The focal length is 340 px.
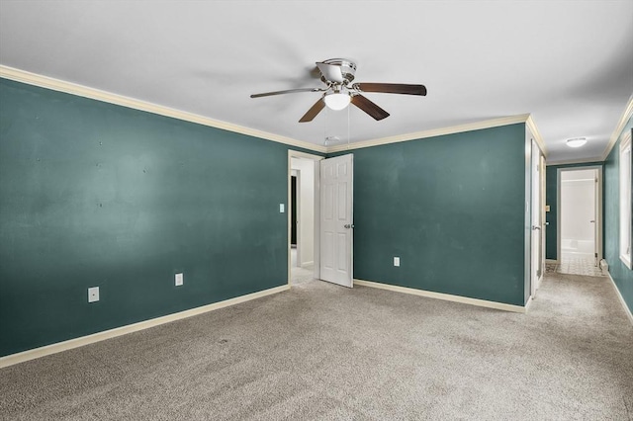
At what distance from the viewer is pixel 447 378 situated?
2.35 m

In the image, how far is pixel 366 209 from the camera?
523 centimetres

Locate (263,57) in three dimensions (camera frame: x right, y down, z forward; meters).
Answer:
(-0.37, -1.06, 2.35)

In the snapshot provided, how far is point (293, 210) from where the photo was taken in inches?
340

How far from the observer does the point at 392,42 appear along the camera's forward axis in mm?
2145

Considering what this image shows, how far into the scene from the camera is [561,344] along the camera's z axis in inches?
116

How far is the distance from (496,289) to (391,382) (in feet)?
7.91

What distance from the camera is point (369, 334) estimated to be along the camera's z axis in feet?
10.4

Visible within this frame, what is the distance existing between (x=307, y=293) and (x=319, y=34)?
11.4 ft

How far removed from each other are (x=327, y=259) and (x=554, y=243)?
5.22m

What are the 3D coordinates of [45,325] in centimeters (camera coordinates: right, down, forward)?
(-219, 93, 274)

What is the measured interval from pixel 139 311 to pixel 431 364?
2.72 m

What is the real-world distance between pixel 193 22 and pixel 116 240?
2.16 m

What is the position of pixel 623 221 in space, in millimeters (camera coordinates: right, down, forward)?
(3651, 135, 4031)

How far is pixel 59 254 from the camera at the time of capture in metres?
2.81

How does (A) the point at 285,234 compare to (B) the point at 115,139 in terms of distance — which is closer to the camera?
(B) the point at 115,139

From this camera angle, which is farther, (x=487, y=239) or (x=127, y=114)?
(x=487, y=239)

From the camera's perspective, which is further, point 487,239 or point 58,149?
point 487,239

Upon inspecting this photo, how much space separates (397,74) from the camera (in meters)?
2.63

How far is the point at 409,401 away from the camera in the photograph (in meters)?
2.07

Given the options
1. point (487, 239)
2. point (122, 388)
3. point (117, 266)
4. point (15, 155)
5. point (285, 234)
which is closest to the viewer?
point (122, 388)

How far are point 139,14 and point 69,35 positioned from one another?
23.0 inches

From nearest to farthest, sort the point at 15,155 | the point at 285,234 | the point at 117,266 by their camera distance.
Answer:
1. the point at 15,155
2. the point at 117,266
3. the point at 285,234
